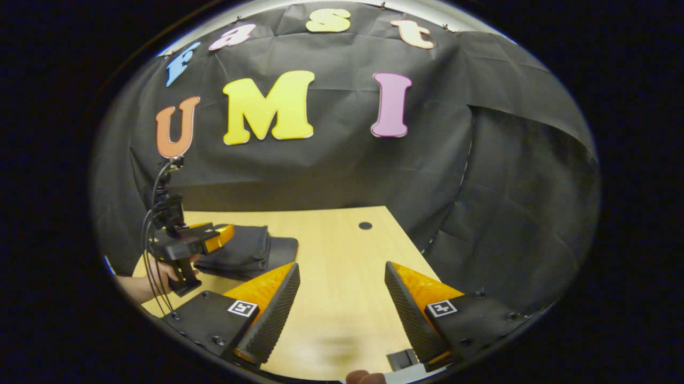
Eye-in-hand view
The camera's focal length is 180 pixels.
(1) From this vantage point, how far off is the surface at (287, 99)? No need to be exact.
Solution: approximately 50cm
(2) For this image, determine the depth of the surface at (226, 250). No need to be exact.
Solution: approximately 42cm
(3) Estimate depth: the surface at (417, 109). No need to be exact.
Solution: approximately 57cm
